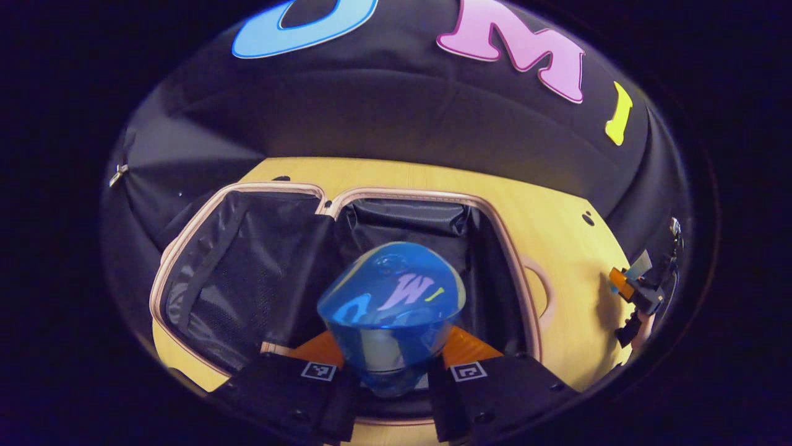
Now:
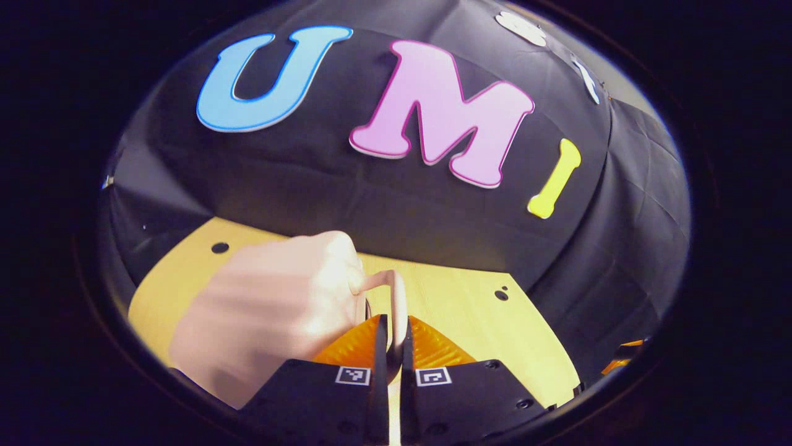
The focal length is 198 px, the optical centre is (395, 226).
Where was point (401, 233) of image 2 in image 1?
[498, 144]
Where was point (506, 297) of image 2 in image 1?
[592, 222]
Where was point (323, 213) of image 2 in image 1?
[407, 120]
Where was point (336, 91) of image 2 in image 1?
[407, 4]
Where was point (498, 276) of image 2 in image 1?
[581, 201]
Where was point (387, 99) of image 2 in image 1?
[464, 11]
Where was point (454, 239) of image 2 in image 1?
[547, 154]
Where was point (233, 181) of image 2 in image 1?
[287, 105]
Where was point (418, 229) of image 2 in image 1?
[515, 139]
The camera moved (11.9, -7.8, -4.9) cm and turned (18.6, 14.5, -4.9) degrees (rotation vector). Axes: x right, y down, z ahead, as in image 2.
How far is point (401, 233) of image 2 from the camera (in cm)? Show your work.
Match in image 1: (498, 144)
Lens distortion: too large to triangulate
Depth ≈ 49.9 cm
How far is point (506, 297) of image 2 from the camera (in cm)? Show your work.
Match in image 1: (592, 222)
Lens distortion: too large to triangulate
Depth ≈ 54.1 cm
